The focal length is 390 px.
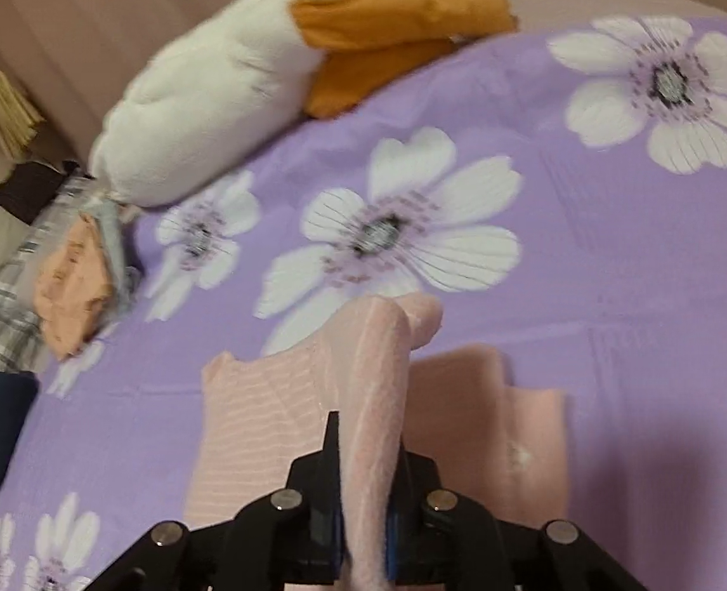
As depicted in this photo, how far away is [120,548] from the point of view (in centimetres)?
23.0

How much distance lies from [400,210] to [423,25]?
9.03 inches

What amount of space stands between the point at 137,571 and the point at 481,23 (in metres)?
0.54

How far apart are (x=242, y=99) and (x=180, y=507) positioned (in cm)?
41.1

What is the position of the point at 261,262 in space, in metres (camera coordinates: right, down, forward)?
(-0.107, -0.035, 0.399)

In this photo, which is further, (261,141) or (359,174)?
(261,141)

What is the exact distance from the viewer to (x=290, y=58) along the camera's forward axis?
13.76 inches

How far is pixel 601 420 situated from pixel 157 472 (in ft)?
1.06

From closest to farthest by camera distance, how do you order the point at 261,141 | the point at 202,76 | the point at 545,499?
the point at 545,499
the point at 202,76
the point at 261,141

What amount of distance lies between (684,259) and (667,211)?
0.151 ft

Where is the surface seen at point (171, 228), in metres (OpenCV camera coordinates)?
(-0.293, -0.107, 0.542)

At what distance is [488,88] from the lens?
0.32 metres

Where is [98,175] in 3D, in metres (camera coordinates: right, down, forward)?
(-0.449, -0.214, 0.530)

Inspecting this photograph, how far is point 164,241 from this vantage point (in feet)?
1.81

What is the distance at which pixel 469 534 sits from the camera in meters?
0.06

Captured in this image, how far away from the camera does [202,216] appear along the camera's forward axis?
1.650 ft

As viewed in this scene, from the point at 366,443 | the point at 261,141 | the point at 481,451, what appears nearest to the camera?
the point at 366,443

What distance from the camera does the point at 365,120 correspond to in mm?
381

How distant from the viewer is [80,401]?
1.464 feet

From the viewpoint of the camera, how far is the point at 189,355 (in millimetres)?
356

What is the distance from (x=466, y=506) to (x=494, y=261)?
0.659 ft

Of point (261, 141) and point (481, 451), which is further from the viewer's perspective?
point (261, 141)
